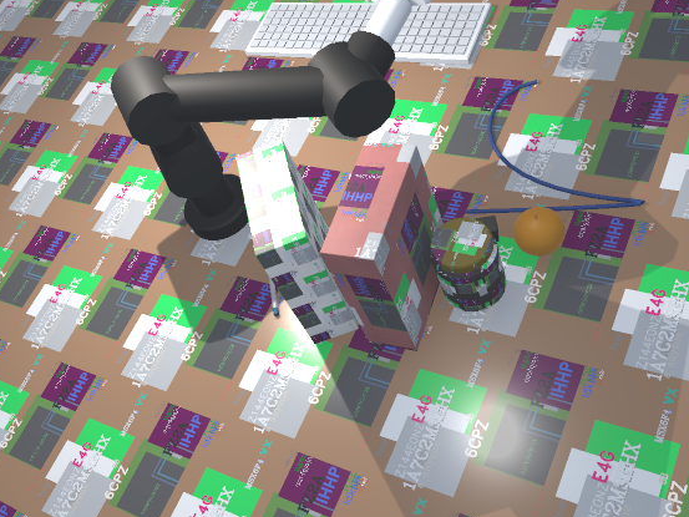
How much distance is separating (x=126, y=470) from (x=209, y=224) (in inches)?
15.66

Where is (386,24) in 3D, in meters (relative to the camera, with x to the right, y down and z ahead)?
(0.055, -0.310, 1.119)

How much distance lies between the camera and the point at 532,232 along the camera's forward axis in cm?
110.7

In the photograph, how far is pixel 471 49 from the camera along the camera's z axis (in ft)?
4.550

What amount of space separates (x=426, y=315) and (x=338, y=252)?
8.85 inches

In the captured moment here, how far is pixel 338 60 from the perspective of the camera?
1082 millimetres

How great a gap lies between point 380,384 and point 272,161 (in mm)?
325

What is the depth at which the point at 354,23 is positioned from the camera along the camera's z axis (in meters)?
1.505

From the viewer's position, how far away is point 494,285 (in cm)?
109.3

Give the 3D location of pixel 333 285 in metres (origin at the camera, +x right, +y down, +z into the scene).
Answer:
(-0.015, 0.035, 1.075)

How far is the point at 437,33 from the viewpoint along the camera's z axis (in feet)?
4.678

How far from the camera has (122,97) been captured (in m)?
1.122

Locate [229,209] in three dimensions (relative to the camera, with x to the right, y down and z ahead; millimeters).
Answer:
(-182, -77, 1317)

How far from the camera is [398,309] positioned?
103.6 centimetres

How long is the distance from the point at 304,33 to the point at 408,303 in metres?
0.681

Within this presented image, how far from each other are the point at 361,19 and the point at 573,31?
1.208ft

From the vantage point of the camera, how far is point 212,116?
1124 millimetres
